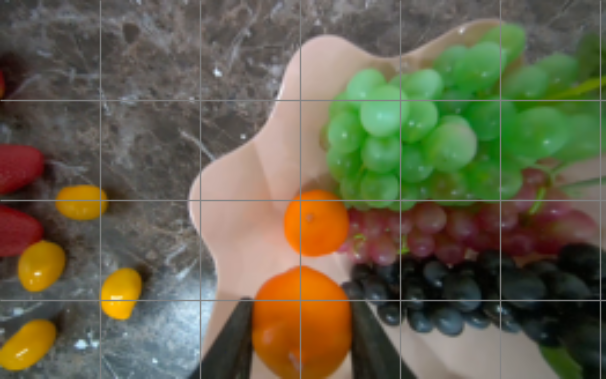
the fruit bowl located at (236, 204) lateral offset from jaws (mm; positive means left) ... +39
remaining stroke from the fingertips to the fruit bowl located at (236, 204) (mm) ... 52
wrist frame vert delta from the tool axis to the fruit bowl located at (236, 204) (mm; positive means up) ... +20
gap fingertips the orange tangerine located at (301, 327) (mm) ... 19
